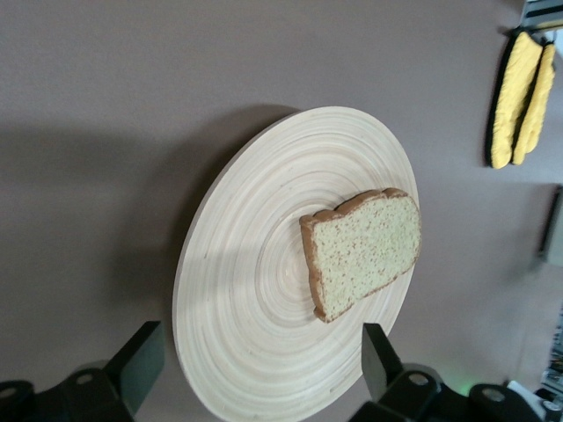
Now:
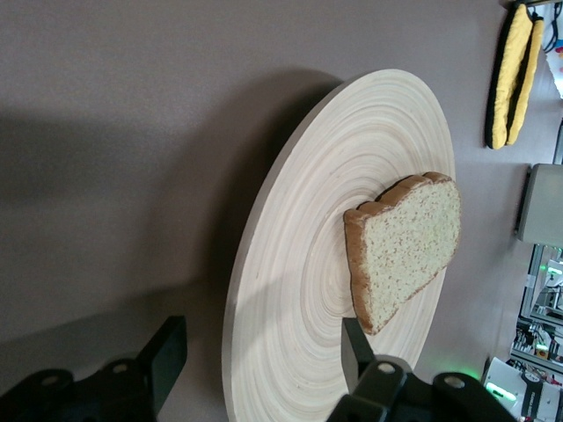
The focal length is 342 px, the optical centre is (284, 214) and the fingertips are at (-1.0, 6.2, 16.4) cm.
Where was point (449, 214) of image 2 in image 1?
[407, 225]
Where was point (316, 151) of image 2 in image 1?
[261, 168]
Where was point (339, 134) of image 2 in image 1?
[285, 155]
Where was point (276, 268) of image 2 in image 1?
[227, 255]
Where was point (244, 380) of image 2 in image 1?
[191, 331]
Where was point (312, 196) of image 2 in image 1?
[263, 202]
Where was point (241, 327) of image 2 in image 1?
[188, 292]
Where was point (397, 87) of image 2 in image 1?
[342, 119]
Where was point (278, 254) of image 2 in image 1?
[228, 245]
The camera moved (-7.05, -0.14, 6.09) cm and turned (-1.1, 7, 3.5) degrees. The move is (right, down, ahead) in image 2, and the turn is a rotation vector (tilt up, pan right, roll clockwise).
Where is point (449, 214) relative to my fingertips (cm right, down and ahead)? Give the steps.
Match in image 1: (407, 225)
Lens distortion: small
Corrected for the turn = (407, 225) rotated by (1.1, -7, -3.5) degrees = (362, 212)
Shift in x = 362 - 449 = -87 px
Pixels from centre = 362 - 284 = 78 px
Depth = (focal length * move right - pixels from centre * move ahead) / shift = (342 * (-7.05) - 78 * 6.09) / (-87) = (-2411.1 - 475.02) / (-87) = -2886.12 / (-87) = 33.2 cm
Right of the camera ~ 16.2 cm
Down from the camera ~ -0.1 cm
Offset = (right, down, depth) - fingertips = (16.2, -0.1, 33.2) - (-1.0, 6.2, 16.4) = (17.2, -6.3, 16.8) cm
Between the fingers? no
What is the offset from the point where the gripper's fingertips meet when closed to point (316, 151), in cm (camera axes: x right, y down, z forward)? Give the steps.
Match in image 1: (261, 168)
Lens distortion: small
Corrected for the turn = (261, 168) rotated by (1.1, -7, -3.5) degrees = (215, 163)
Shift in x = 215 - 316 = -101 px
Pixels from centre = 215 - 284 = -69 px
Depth = (focal length * move right - pixels from centre * move ahead) / shift = (342 * (-7.05) - (-69) * 6.09) / (-101) = (-2411.1 - (-420.21)) / (-101) = -1990.89 / (-101) = 19.7 cm
Right of the camera = (x - centre x) * depth / focal length = (316 - 284) * 19.7 / 342 = 1.8 cm
Down from the camera = (y - centre y) * depth / focal length = (151 - 214) * 19.7 / 342 = -3.6 cm
Offset = (right, down, depth) - fingertips = (1.8, -3.6, 19.7) - (-1.0, 6.2, 16.4) = (2.8, -9.8, 3.3) cm
Between the fingers? no
